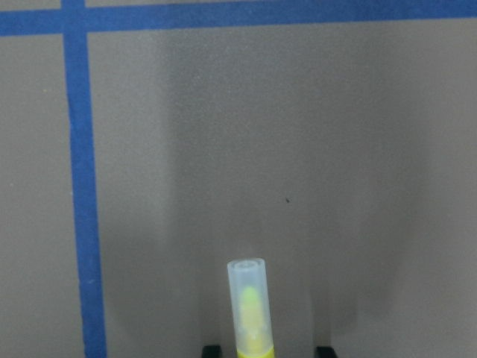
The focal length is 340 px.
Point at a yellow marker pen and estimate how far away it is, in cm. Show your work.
Pixel: (247, 276)
Edges: (232, 311), (268, 307)
Apparent size = sqrt((268 - 232)**2 + (311 - 307)**2) = 36 px
Physical size ~ 1.6 cm
Distance = focal length * physical size / apparent size = 340 * 1.6 / 36 = 15.1 cm
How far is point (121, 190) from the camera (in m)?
0.150
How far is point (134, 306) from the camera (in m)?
0.154
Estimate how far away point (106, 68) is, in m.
0.146
